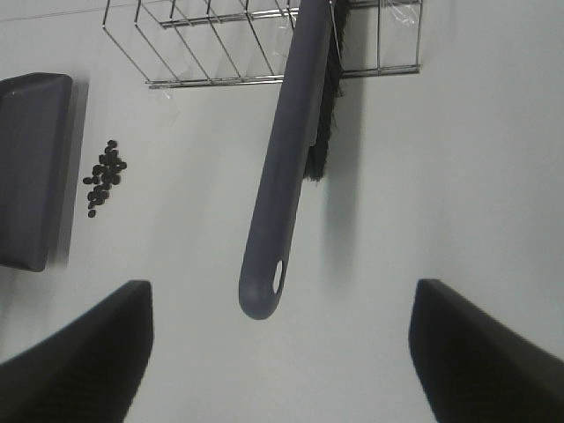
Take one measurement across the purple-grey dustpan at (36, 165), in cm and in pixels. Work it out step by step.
Real size ~ 23.9 cm
Opposite edges: (36, 73), (36, 271)
Size in the image = 271 - 73 = 198 px
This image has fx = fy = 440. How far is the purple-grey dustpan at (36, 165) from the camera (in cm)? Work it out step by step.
Distance = focal length * real size / size in the image = 440 * 23.9 / 198 = 53.1 cm
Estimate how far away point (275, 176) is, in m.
0.307
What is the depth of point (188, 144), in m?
0.481
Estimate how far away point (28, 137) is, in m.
0.530
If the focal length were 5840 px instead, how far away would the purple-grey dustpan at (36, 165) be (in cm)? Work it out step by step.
Distance = focal length * real size / size in the image = 5840 * 23.9 / 198 = 704.9 cm
